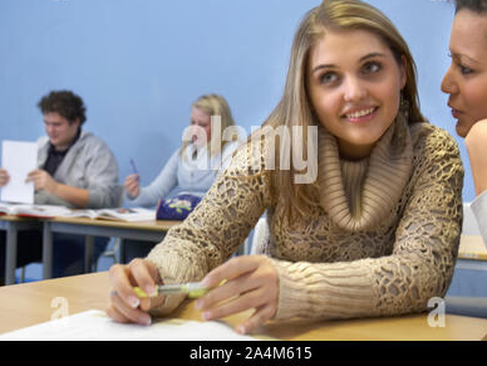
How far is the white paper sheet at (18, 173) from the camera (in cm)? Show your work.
Edges: (20, 141), (16, 202)
Physical size: about 31.4 cm
Size in pixels = sqrt((20 - 16)^2 + (202 - 141)^2) = 61 px
Focal length: about 560 px
Depth = focal length * physical size / size in pixels = 560 * 31.4 / 61 = 288.3 cm
